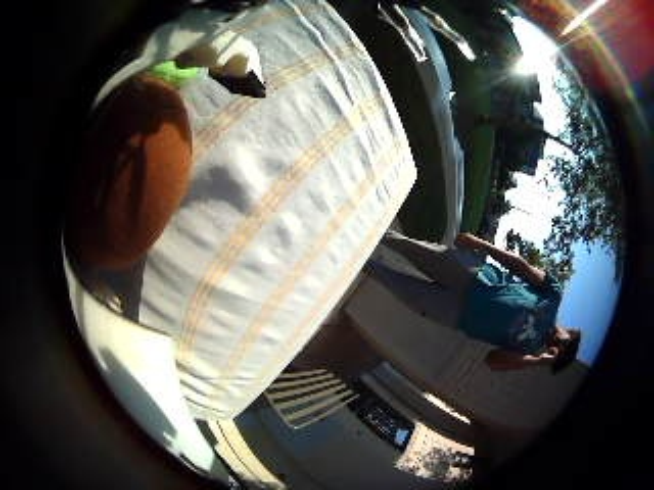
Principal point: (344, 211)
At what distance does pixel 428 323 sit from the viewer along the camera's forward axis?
1.063 metres

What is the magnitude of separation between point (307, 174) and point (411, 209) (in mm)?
1999

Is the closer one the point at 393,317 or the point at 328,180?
the point at 328,180

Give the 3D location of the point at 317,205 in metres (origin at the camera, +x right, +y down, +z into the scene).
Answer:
(-0.021, -0.017, 0.136)

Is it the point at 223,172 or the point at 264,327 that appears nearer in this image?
the point at 223,172

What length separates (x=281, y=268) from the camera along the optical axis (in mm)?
131

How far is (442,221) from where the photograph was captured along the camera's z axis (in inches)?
117.61

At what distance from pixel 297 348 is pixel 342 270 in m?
0.141

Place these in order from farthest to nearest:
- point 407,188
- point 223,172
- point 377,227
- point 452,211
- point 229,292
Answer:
point 452,211, point 407,188, point 377,227, point 229,292, point 223,172

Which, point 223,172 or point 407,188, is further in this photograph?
point 407,188

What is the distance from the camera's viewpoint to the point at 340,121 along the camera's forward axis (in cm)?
12.2

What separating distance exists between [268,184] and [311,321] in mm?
178

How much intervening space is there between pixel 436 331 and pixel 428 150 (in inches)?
81.56

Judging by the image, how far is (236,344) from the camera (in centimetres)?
11.6

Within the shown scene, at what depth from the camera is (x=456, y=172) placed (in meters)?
2.769

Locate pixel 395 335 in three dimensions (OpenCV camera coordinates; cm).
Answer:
(49.4, 101.6, 116.2)

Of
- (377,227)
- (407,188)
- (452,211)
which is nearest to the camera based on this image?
(377,227)

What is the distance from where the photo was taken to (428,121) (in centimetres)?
157.0

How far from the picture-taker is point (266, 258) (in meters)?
0.119

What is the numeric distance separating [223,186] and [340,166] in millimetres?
98

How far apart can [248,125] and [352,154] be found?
0.315 feet

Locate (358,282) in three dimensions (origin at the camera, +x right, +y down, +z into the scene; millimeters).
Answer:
(187, 632, 1600)

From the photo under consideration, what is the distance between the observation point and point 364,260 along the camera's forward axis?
8.41 inches
